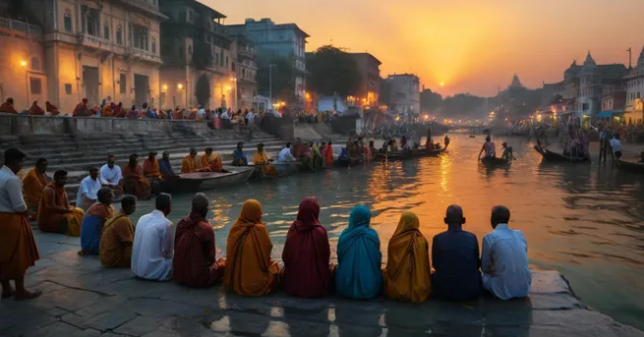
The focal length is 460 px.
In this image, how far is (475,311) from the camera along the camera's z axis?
4826 millimetres

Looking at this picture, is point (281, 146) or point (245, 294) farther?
point (281, 146)

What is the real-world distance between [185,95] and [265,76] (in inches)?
873

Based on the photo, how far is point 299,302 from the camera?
5170 millimetres

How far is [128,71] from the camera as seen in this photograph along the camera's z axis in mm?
36637

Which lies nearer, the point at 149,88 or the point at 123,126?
the point at 123,126

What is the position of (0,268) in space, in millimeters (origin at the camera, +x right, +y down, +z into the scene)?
(-3579, 1116, 5166)

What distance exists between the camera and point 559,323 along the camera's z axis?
4518 mm

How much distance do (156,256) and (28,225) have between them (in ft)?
4.83

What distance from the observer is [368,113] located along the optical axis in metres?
79.5

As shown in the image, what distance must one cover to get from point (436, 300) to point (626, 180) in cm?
1915

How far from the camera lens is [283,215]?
41.6 feet

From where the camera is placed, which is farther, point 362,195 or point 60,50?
point 60,50

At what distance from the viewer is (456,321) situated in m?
4.58

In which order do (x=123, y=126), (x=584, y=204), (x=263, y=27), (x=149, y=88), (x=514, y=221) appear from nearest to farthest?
(x=514, y=221), (x=584, y=204), (x=123, y=126), (x=149, y=88), (x=263, y=27)

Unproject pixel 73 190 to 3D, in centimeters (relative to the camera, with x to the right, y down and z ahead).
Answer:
(-730, 63, 1354)

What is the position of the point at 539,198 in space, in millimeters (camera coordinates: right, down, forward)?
(7459, 1045, 15486)

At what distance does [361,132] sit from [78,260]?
48.9 m

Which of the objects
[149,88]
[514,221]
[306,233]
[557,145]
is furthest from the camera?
[557,145]

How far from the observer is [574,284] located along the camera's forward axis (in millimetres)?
7221

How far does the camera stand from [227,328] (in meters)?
4.51

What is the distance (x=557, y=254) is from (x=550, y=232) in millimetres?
1998

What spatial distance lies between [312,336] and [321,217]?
26.6 feet
